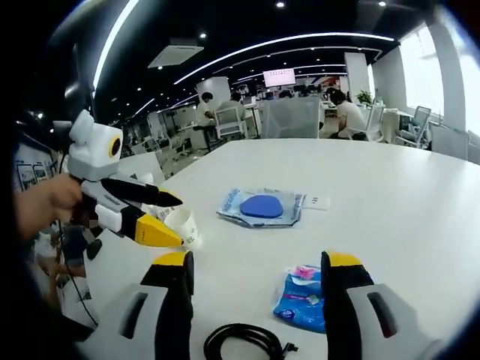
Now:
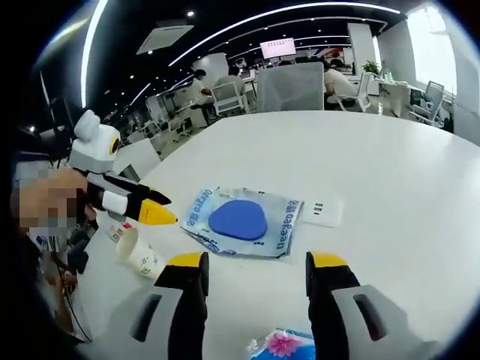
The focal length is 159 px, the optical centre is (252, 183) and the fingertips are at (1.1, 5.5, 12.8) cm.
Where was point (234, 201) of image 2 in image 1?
[258, 196]
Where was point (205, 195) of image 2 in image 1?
[235, 192]
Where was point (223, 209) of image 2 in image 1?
[250, 201]
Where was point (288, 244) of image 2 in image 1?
[298, 215]
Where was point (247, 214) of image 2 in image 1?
[268, 202]
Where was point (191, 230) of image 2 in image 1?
[227, 214]
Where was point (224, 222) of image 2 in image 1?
[252, 208]
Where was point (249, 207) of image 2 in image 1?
[269, 199]
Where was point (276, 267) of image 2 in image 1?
[290, 232]
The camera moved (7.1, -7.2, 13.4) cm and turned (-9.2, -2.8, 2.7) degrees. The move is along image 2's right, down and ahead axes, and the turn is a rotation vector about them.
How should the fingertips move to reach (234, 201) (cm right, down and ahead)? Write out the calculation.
Same point in image 1: (258, 196)
Lens distortion: small
With the camera's turn undone = (258, 196) rotated by (9.2, 2.8, -2.7) degrees = (266, 170)
Shift in x = 266 - 234 = 32 px
Pixels from centre = 266 - 252 = 14 px
Depth = (focal length · move right - pixels from centre · move ahead) / shift = (159 · 7.1 - 14 · 13.4) / 32 = (1128.9 - 187.6) / 32 = 941.3 / 32 = 29.4 cm
Right of the camera = (x - centre x) · depth / focal length = (234 - 252) · 29.4 / 159 = -3.3 cm
Down from the camera = (y - centre y) · depth / focal length = (201 - 183) · 29.4 / 159 = 3.3 cm
Offset = (right, down, depth) - fingertips = (-3.3, 3.3, 29.4) - (1.1, 5.5, 12.8) = (-4.4, -2.2, 16.6) cm
If I closed now, would that point be between the fingertips? no
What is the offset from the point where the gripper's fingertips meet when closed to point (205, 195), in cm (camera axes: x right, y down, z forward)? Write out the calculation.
Same point in image 1: (235, 192)
Lens distortion: small
With the camera's turn undone = (235, 192) rotated by (9.2, 2.8, -2.7) degrees = (243, 167)
Shift in x = 243 - 205 = 38 px
Pixels from centre = 243 - 252 = -9 px
Depth = (focal length · move right - pixels from centre · move ahead) / shift = (159 · 7.1 - (-9) · 13.4) / 38 = (1128.9 - (-120.6)) / 38 = 1249.5 / 38 = 32.9 cm
Right of the camera ≈ -10.0 cm
Down from the camera ≈ 2.5 cm
Offset = (right, down, depth) - fingertips = (-10.0, 2.5, 32.9) - (1.1, 5.5, 12.8) = (-11.1, -3.0, 20.1) cm
If I closed now, would that point be between the fingertips? no
